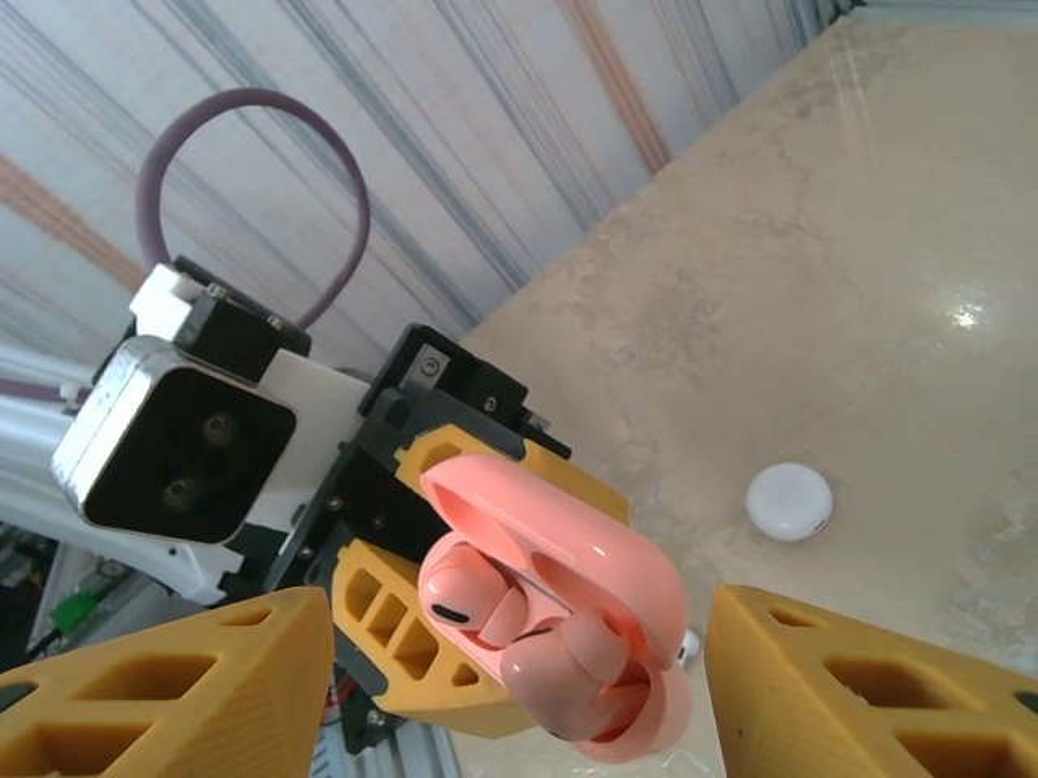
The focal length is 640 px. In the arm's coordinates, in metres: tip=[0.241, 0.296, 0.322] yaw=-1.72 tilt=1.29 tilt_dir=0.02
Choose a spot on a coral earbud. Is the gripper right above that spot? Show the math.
Coral earbud: pixel (560, 671)
Spot straight below the gripper: (575, 656)
Offset right in the picture ≈ -0.003 m
Offset up in the picture ≈ -0.001 m
Picture right, in the arm's axes = (cos(yaw), sin(yaw)) = (cos(-1.72), sin(-1.72)) = (-0.149, -0.989)
Picture up, in the arm's axes = (-sin(yaw), cos(yaw)) = (0.989, -0.149)
Move = offset right × picture right + offset up × picture up = -0.003 × (-0.149, -0.989) + (-0.001) × (0.989, -0.149) = (-0.001, 0.003) m
Target = tip + move = (0.241, 0.296) + (-0.001, 0.003) = (0.240, 0.299) m
Length of the move = √((-0.001)² + 0.003²) = 0.003 m
Lined up (within 0.02 m)? 0.003 < 0.02, so yes
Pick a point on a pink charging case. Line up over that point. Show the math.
Pink charging case: pixel (571, 558)
Spot straight below the gripper: (575, 656)
Offset right in the picture ≈ 0.005 m
Offset up in the picture ≈ 0.012 m
Picture right, in the arm's axes = (cos(yaw), sin(yaw)) = (cos(-1.72), sin(-1.72)) = (-0.149, -0.989)
Picture up, in the arm's axes = (-sin(yaw), cos(yaw)) = (0.989, -0.149)
Move = offset right × picture right + offset up × picture up = 0.005 × (-0.149, -0.989) + 0.012 × (0.989, -0.149) = (0.011, -0.007) m
Target = tip + move = (0.241, 0.296) + (0.011, -0.007) = (0.252, 0.289) m
Length of the move = √(0.011² + (-0.007)²) = 0.013 m
Lined up before moving (within 0.02 m)? 0.013 < 0.02, so yes
